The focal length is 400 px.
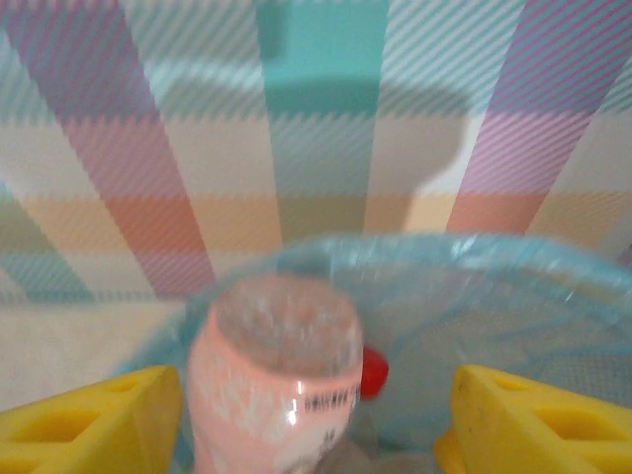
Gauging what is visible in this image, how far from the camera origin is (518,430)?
65 mm

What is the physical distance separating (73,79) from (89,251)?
0.732 feet

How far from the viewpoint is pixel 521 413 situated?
0.067 metres

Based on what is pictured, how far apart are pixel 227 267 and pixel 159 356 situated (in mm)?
321

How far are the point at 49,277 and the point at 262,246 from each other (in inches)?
11.17

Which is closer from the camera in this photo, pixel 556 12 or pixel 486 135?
pixel 556 12

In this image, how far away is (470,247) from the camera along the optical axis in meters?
0.177

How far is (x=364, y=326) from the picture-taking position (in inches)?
8.87

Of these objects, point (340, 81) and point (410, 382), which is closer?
point (410, 382)

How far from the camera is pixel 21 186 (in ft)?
1.231

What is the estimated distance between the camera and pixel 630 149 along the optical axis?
345mm

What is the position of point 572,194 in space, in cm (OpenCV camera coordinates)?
(24.9, -4.1, 38.6)

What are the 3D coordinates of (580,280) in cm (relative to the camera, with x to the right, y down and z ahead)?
(11.3, 1.9, 17.0)

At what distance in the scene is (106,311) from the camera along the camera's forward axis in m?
0.495

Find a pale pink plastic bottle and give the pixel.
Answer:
(274, 382)

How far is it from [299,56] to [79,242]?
329 mm

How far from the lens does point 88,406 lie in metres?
0.070

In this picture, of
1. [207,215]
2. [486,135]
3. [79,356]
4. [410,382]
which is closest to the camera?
[410,382]
